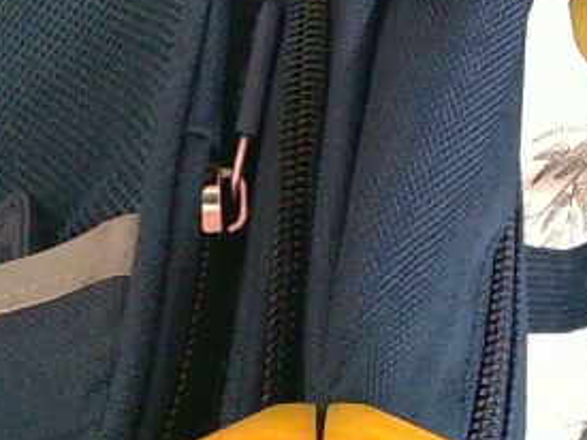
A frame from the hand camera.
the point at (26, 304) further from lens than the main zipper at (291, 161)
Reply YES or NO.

YES.

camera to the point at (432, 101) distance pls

About 112 millimeters.

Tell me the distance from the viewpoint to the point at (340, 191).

About 115 millimeters.

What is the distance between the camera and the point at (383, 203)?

About 109 millimeters.

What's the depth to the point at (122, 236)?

About 155 millimeters.

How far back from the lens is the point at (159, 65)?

About 158 millimeters.

